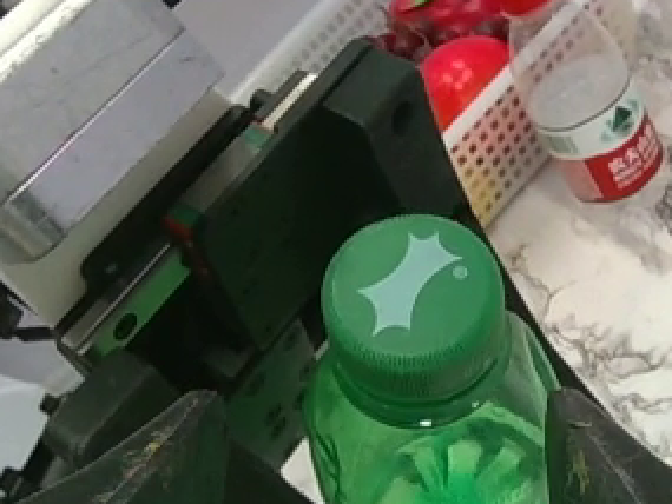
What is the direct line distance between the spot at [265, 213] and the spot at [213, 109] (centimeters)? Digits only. 2.4
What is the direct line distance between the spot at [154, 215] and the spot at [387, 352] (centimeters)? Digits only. 6.9
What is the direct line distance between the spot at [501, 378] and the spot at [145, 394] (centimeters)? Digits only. 6.4
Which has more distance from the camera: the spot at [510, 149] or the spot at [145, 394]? spot at [510, 149]
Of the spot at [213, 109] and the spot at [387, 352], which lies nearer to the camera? spot at [387, 352]
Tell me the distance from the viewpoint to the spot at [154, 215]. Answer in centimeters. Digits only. 19.1
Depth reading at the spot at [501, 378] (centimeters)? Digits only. 15.5
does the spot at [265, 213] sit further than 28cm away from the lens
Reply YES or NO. NO.
